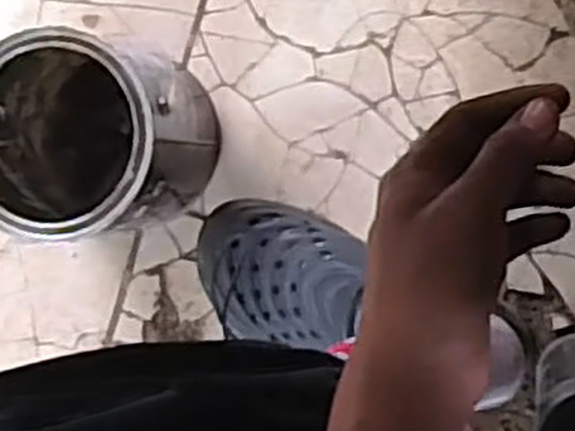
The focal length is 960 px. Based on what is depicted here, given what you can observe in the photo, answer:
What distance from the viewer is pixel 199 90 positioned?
0.804m

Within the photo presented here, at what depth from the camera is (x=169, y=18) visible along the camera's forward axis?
0.805 m

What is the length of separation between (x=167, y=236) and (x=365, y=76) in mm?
214

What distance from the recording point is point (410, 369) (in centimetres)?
35.6

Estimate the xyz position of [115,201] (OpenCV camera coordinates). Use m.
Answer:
(-0.117, -0.011, 0.675)

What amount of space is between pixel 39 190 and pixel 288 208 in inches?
8.20

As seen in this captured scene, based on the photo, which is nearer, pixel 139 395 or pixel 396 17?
pixel 139 395

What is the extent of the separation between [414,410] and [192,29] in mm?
524

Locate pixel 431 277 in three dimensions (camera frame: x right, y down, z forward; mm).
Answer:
(55, 24, 363)

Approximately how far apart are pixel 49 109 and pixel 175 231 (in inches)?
5.88

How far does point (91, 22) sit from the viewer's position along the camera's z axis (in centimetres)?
83.0

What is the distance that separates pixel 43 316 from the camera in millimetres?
857

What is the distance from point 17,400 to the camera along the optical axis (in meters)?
0.415

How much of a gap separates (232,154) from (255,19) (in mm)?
115

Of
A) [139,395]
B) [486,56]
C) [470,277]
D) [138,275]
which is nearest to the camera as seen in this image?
[470,277]

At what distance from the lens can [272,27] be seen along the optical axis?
799 mm

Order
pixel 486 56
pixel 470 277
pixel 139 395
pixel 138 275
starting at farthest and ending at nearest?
pixel 138 275 > pixel 486 56 > pixel 139 395 > pixel 470 277

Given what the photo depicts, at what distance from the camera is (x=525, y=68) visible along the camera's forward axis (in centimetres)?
74.6

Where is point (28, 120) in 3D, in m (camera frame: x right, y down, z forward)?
(-0.210, -0.079, 0.799)

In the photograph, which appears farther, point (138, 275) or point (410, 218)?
point (138, 275)

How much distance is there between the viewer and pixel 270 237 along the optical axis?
2.466 feet

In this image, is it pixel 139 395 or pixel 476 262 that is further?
pixel 139 395

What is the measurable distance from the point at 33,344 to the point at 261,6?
1.152ft
